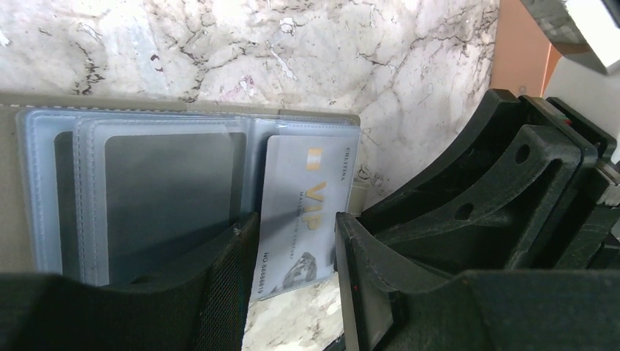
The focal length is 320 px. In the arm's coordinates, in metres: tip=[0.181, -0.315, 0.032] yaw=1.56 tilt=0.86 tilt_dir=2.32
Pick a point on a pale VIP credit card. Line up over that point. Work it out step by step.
Pale VIP credit card: pixel (311, 161)
Going straight down, the gripper lands at: (286, 213)
Gap right in the picture ≈ 0.014 m
Gap up in the picture ≈ 0.024 m
Picture right, in the arm's axes = (cos(yaw), sin(yaw)) = (cos(1.56), sin(1.56)) = (0.011, 1.000)
Picture up, in the arm's axes = (-sin(yaw), cos(yaw)) = (-1.000, 0.011)
Move = gap right * picture right + gap up * picture up = 0.014 * (0.011, 1.000) + 0.024 * (-1.000, 0.011) = (-0.024, 0.014) m
Target = tip + move = (0.181, -0.315) + (-0.024, 0.014) = (0.157, -0.301) m
Length of the move = sqrt((-0.024)^2 + 0.014^2) = 0.028 m
Lined up before the move (within 0.02 m)? 0.028 >= 0.02, so no
